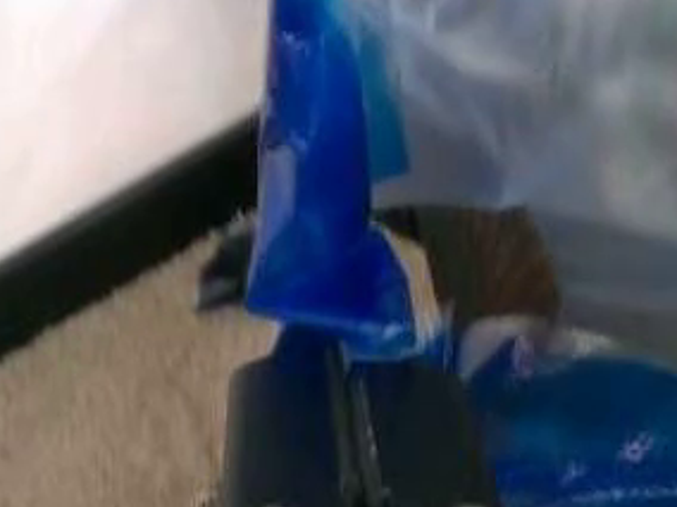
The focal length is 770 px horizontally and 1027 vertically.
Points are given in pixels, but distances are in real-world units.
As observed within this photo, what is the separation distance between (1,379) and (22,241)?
0.230 ft

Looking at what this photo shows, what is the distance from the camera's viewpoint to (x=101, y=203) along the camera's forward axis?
18.78 inches

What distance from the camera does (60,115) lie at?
0.44 metres

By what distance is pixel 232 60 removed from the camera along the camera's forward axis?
0.48m

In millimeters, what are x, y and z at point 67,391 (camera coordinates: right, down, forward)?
(-166, 64, 460)

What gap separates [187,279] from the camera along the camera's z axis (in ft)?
1.62

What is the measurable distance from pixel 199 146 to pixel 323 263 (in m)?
0.38

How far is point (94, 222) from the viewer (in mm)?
475

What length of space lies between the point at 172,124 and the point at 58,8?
8.8cm

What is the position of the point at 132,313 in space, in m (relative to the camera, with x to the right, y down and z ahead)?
(-0.132, 0.029, 0.487)

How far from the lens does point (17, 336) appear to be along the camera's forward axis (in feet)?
1.58

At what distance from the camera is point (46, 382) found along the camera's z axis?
0.47 meters

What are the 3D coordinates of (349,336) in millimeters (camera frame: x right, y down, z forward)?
(2, 10, 123)

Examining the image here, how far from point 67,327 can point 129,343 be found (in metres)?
0.05

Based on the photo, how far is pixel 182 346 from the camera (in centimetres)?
46.3

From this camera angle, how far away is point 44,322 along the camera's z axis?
1.596ft
